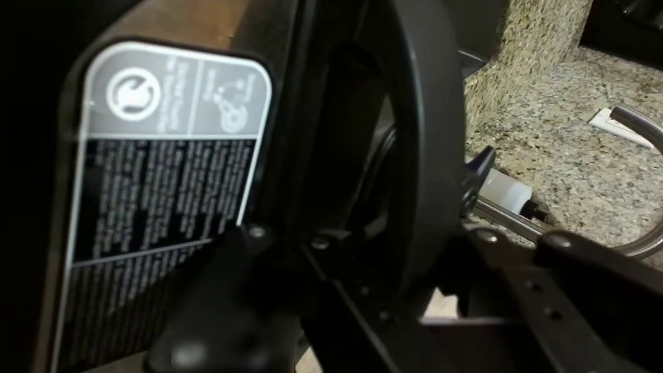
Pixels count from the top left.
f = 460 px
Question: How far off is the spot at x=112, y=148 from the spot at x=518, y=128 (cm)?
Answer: 88.0cm

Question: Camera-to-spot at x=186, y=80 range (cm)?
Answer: 11.7cm

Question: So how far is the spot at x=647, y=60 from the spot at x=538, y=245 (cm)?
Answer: 112.8cm

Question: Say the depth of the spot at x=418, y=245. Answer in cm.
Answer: 12.3cm

